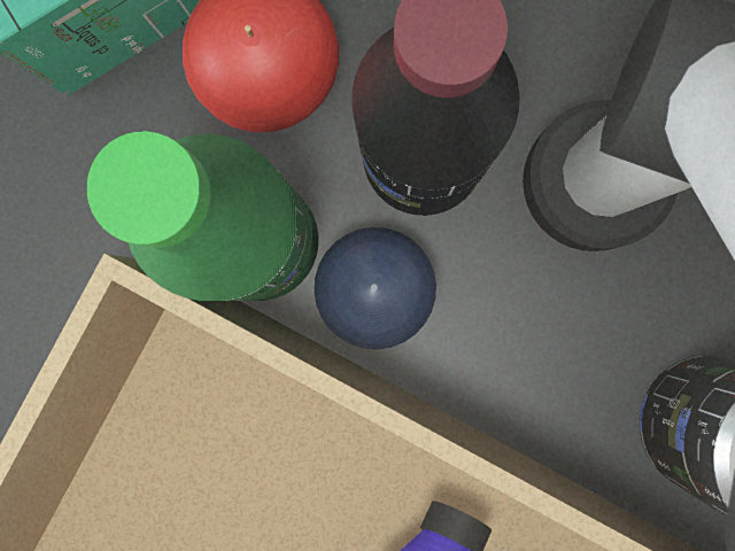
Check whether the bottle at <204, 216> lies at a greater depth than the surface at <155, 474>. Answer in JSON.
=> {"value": false}
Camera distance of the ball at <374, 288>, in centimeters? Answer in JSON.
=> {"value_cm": 43.9}
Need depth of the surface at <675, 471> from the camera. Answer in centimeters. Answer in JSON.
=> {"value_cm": 43.5}
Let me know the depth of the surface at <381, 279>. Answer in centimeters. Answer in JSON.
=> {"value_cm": 43.9}
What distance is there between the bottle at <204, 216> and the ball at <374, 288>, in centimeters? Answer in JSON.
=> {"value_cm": 16.5}
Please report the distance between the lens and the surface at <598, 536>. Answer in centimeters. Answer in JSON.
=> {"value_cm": 37.1}
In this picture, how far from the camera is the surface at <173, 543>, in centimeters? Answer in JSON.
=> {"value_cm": 49.2}
